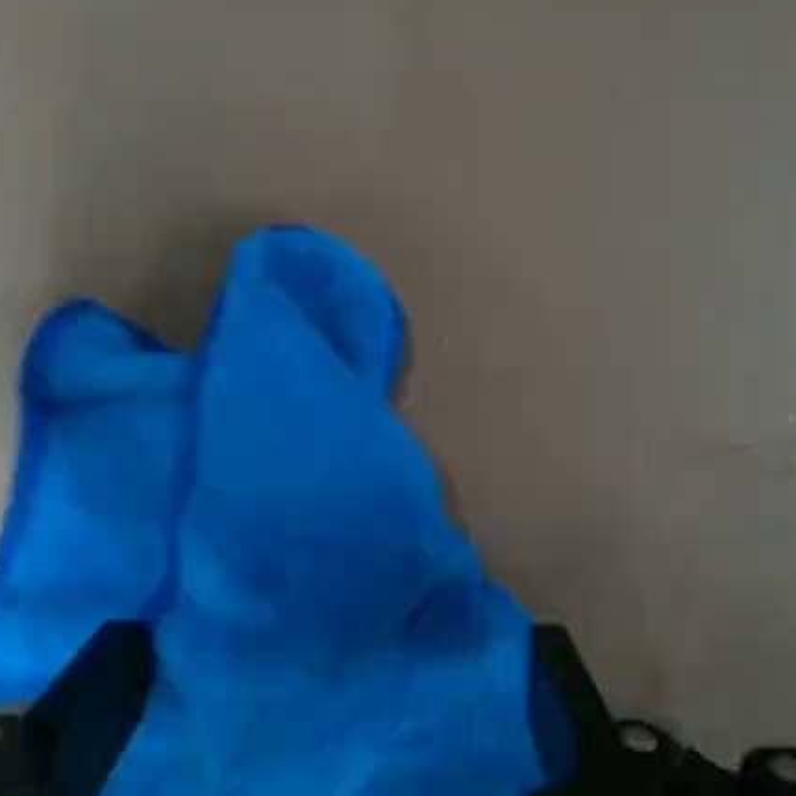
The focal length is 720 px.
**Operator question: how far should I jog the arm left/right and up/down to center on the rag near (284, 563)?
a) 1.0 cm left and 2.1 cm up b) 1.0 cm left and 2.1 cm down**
a) 1.0 cm left and 2.1 cm up

